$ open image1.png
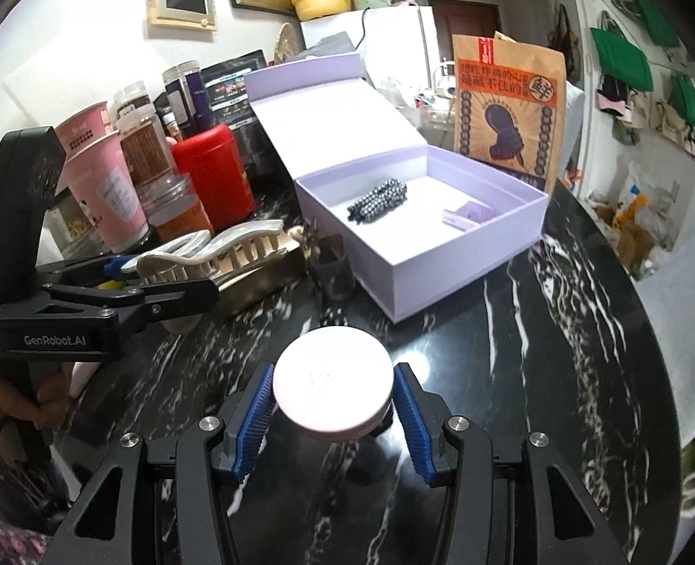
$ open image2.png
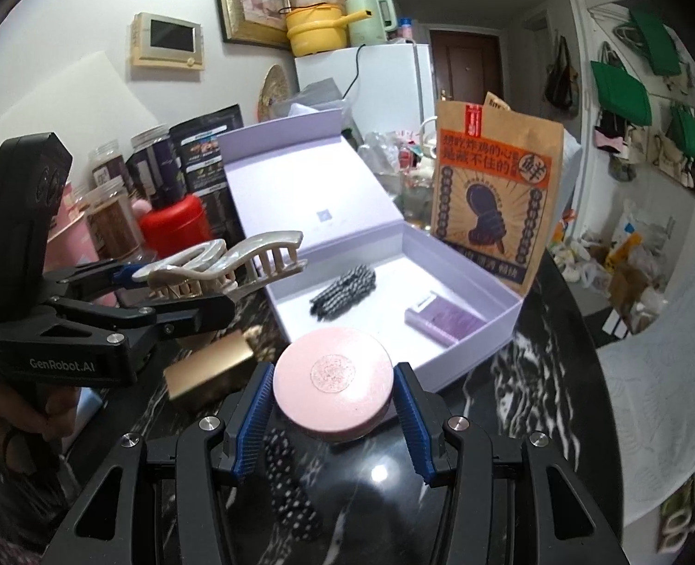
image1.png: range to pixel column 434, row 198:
0.374 m
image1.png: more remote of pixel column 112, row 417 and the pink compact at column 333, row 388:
pixel column 112, row 417
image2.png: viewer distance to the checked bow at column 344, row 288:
0.352 m
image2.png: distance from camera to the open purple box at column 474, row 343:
0.236 m
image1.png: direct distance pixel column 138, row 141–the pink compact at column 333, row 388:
0.373 m
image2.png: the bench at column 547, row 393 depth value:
0.220 m
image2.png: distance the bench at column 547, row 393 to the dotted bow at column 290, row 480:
0.259 m
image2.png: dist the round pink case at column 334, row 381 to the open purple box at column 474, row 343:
0.178 m
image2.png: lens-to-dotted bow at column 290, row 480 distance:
0.192 m
